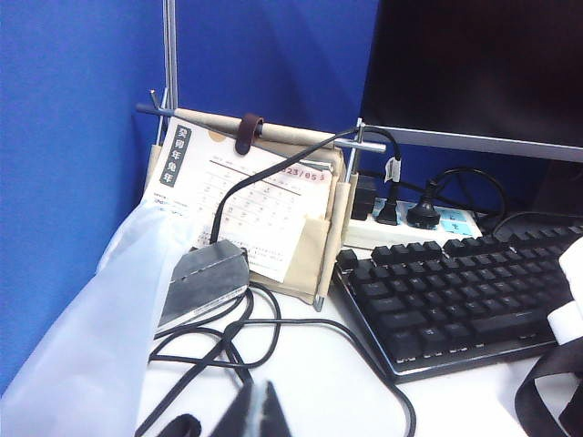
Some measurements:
Query: Say how far the black keyboard at (455, 287) is from the power strip at (392, 236).
Result: They're about 11 cm apart.
Query: Say how far the desk calendar at (254, 208) is from the surface at (505, 338).
Result: They're about 24 cm apart.
Query: Say how far the surface at (296, 260) is from the surface at (85, 76).
Result: They're about 23 cm apart.
